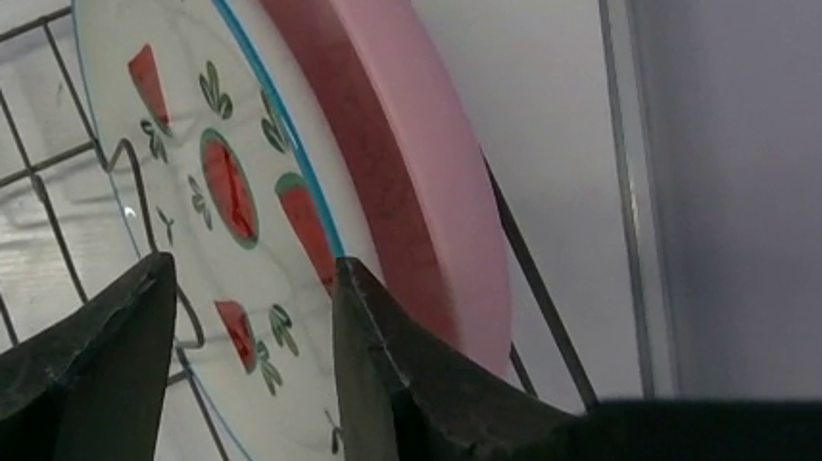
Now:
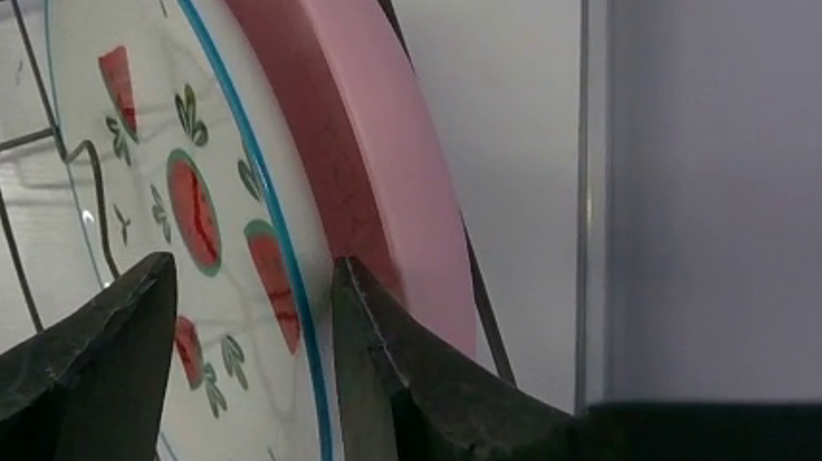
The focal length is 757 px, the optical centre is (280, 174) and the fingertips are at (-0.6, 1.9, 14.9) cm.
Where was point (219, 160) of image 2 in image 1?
[246, 128]
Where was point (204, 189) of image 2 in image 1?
[235, 161]
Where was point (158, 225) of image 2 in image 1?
[199, 214]
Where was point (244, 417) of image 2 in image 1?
[298, 385]
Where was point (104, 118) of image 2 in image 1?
[139, 121]
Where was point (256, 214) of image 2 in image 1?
[286, 168]
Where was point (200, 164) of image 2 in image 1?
[229, 137]
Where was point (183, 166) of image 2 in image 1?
[214, 144]
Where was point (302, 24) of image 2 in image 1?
out of view
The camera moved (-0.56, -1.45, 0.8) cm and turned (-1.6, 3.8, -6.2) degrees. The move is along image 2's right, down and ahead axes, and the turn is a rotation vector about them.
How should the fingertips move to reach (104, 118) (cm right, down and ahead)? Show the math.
In image 1: (139, 121)
Lens distortion: small
With the camera's turn undone = (139, 121) rotated by (1.6, -3.8, 6.2) degrees = (94, 81)
Parallax in y = 81 − 118 = -37 px
Pixels from centre = 81 − 174 = -93 px
Depth = (focal length × move down − pixels from centre × move ahead) / parallax = (757 × (-1.45) − (-93) × 0.8) / (-37) = (-1097.65 − (-74.4)) / (-37) = -1023.25 / (-37) = 27.7 cm
Right of the camera = (x − centre x) × depth / focal length = (104 − 280) × 27.7 / 757 = -6.4 cm
Down from the camera = (y − centre y) × depth / focal length = (118 − 174) × 27.7 / 757 = -2.0 cm
Offset = (right, down, depth) − fingertips = (-6.4, -2.0, 27.7) − (-0.6, 1.9, 14.9) = (-5.8, -3.9, 12.8) cm
Would closing now pinch that exact spot? no
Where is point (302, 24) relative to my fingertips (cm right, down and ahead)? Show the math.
In image 1: out of view, so can't triangulate
Depth ≈ 16.5 cm
Right of the camera = (x − centre x) × depth / focal length = (302 − 280) × 16.5 / 757 = 0.5 cm
Down from the camera = (y − centre y) × depth / focal length = (24 − 174) × 16.5 / 757 = -3.3 cm
Offset = (right, down, depth) − fingertips = (0.5, -3.3, 16.5) − (-0.6, 1.9, 14.9) = (1.1, -5.2, 1.6) cm
Would closing now pinch that exact spot? no
